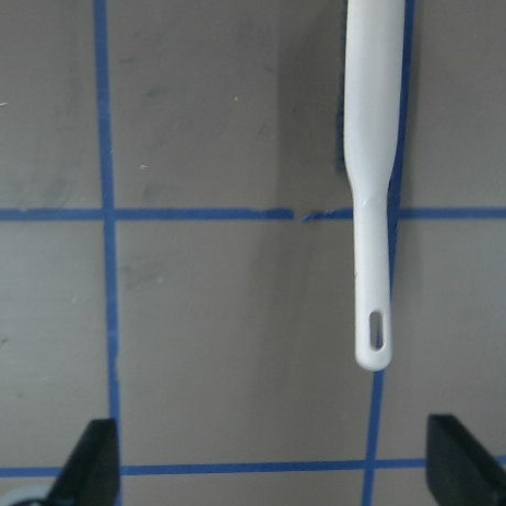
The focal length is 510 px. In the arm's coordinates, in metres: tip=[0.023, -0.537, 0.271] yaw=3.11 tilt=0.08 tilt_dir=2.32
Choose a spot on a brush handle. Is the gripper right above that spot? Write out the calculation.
Brush handle: pixel (374, 322)
Going straight down, the gripper lands at: (230, 262)
Offset right in the image ≈ 0.101 m
Offset up in the image ≈ -0.034 m
Image right, in the arm's axes = (cos(yaw), sin(yaw)) = (cos(3.11), sin(3.11)) = (-1.000, 0.032)
Image up, in the arm's axes = (-sin(yaw), cos(yaw)) = (-0.032, -1.000)
Move = offset right * image right + offset up * image up = 0.101 * (-1.000, 0.032) + (-0.034) * (-0.032, -1.000) = (-0.100, 0.037) m
Target = tip + move = (0.023, -0.537) + (-0.100, 0.037) = (-0.077, -0.500) m
Distance to move = sqrt((-0.100)^2 + 0.037^2) = 0.107 m
Lined up (within 0.02 m)? 0.107 >= 0.02, so no
